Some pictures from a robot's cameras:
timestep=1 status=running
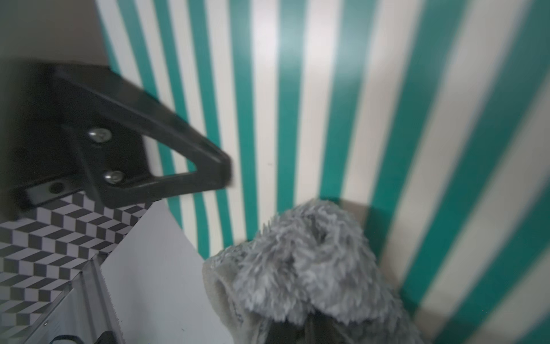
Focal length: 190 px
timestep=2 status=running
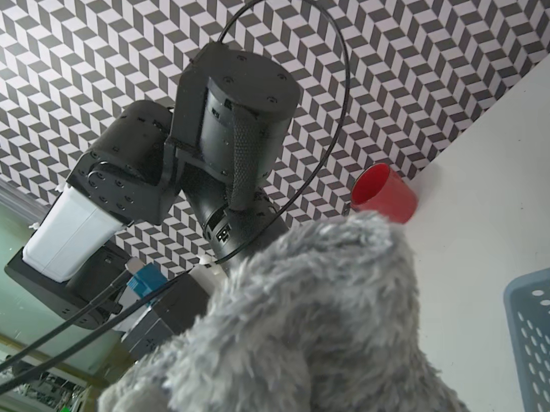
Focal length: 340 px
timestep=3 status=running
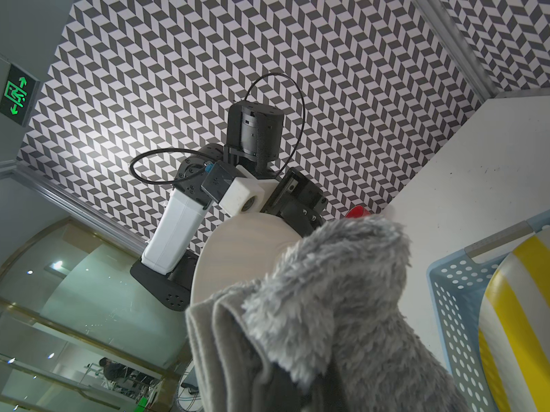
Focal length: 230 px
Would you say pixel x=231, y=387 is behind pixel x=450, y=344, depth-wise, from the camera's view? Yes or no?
No.
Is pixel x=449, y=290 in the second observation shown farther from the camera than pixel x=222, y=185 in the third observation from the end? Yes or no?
Yes.
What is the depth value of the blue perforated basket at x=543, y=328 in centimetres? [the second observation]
Approx. 34.4 cm.
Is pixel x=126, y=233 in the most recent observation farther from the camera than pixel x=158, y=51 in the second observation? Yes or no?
Yes.
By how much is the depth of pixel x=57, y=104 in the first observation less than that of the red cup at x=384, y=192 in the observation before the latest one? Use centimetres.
48.6 cm.
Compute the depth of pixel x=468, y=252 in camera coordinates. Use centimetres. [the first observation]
Approx. 6.5 cm.
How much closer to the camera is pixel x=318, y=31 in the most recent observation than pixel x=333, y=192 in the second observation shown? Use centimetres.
16.3 cm.
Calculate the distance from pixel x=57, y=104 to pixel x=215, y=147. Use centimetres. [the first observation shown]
Approx. 7.4 cm.
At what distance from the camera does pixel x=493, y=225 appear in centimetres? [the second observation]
Approx. 46.3 cm.
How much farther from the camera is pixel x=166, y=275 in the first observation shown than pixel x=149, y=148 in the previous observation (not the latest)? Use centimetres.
11.1 cm.
